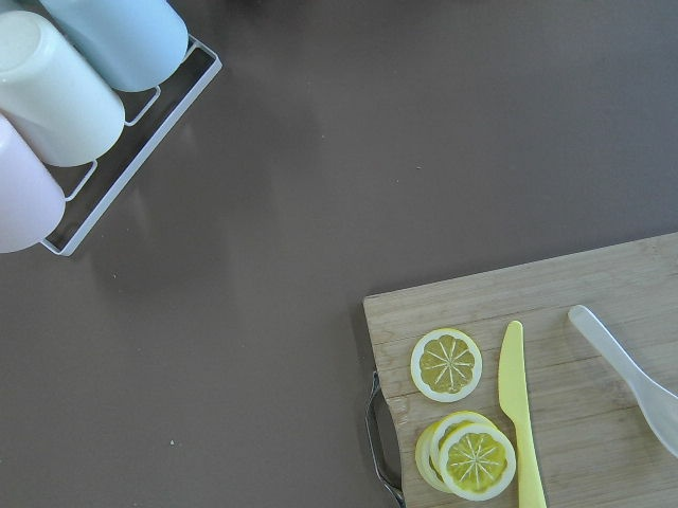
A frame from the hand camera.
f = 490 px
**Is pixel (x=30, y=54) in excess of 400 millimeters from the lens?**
No.

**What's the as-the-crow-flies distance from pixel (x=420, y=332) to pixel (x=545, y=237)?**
141 millimeters.

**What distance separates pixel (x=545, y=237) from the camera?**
434 millimeters.

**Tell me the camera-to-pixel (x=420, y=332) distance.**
413 millimeters.

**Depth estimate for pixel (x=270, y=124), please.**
457 millimeters.

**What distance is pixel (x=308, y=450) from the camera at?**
415 millimeters.

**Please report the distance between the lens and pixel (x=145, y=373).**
429 millimeters.

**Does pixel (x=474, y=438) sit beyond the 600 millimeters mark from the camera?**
No.

